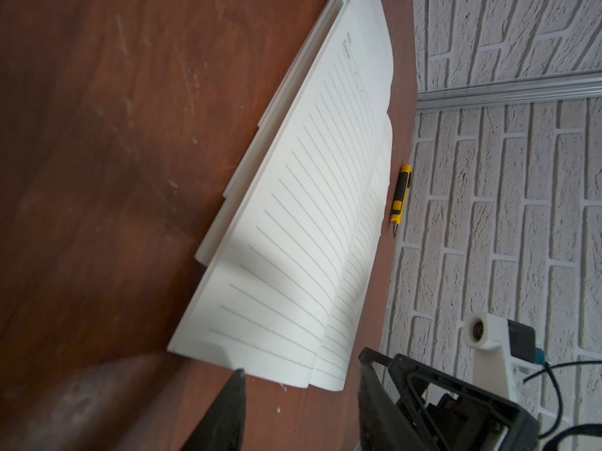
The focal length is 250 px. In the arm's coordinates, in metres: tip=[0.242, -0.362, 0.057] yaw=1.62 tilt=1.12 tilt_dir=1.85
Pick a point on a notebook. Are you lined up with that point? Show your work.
Notebook: pixel (288, 248)
Spot straight below the gripper: (236, 348)
Gap right in the image ~ 0.038 m
Gap up in the image ~ 0.032 m
Image right, in the arm's axes = (cos(yaw), sin(yaw)) = (cos(1.62), sin(1.62)) = (-0.049, 0.999)
Image up, in the arm's axes = (-sin(yaw), cos(yaw)) = (-0.999, -0.049)
Move = gap right * image right + gap up * image up = 0.038 * (-0.049, 0.999) + 0.032 * (-0.999, -0.049) = (-0.034, 0.036) m
Target = tip + move = (0.242, -0.362) + (-0.034, 0.036) = (0.208, -0.326) m
Distance to move = sqrt((-0.034)**2 + 0.036**2) = 0.050 m
Lined up (within 0.02 m)? 0.050 >= 0.02, so no
